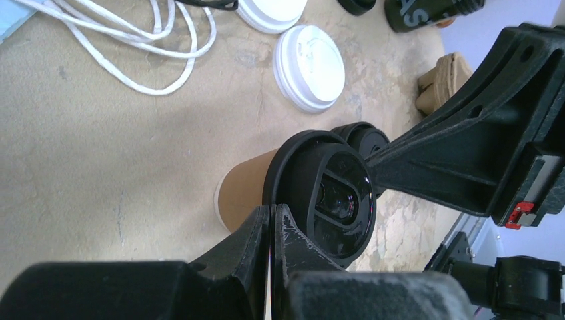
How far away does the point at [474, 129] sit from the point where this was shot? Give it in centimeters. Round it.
16 cm
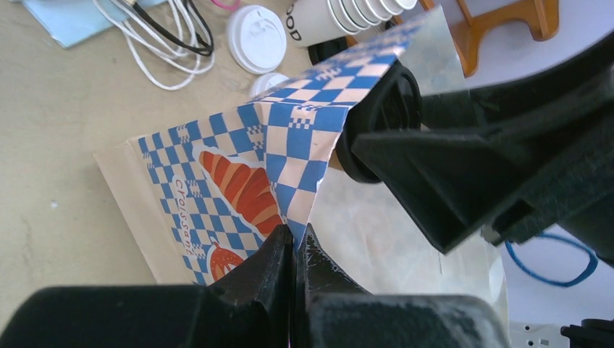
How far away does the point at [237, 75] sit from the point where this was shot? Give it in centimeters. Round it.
43 cm
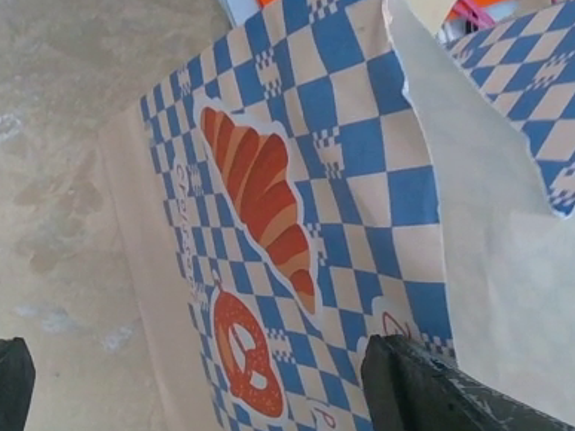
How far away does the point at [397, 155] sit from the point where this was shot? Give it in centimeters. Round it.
14 cm
